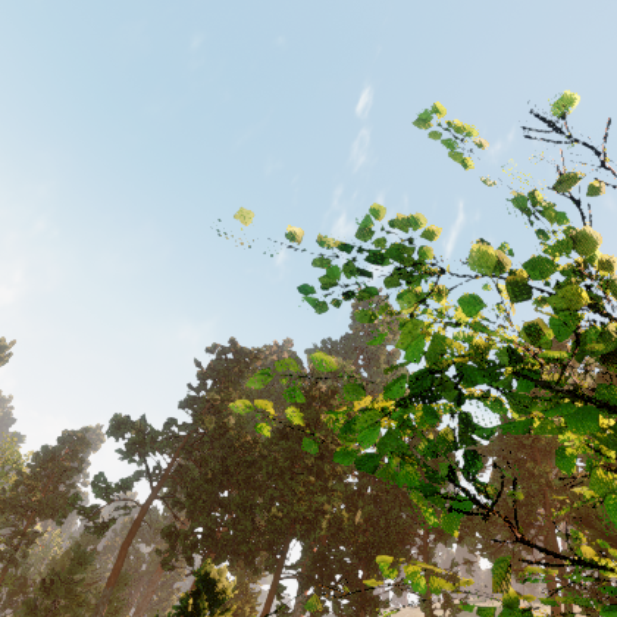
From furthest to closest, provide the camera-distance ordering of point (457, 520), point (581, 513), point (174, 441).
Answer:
point (174, 441) > point (581, 513) > point (457, 520)

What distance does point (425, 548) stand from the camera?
36697 millimetres

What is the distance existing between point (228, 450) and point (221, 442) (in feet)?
13.2

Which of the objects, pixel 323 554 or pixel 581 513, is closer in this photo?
pixel 581 513

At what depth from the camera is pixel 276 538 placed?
32.5m

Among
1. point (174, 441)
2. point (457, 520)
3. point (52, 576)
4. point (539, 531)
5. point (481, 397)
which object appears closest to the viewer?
point (481, 397)

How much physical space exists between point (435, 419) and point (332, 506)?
3494 centimetres

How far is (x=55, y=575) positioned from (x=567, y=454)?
50.3 m

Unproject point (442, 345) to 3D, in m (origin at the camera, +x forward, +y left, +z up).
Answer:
(3.31, -0.98, -0.28)

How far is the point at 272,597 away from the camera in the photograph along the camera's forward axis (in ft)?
111

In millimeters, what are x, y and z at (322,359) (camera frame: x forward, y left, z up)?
(3447, -113, -389)

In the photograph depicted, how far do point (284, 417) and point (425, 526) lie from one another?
33.5 m

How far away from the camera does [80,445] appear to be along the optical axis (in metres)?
56.3

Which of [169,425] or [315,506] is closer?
[315,506]

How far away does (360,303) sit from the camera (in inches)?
2825

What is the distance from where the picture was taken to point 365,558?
34.6 meters

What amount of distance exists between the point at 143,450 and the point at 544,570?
169 feet

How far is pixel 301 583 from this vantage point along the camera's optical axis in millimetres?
35044

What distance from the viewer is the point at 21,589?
5181 centimetres

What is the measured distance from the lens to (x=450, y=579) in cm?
3305

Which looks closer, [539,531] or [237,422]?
[539,531]

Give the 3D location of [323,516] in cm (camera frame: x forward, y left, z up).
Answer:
(3365, -120, -1566)

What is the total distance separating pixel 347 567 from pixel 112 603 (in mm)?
27936
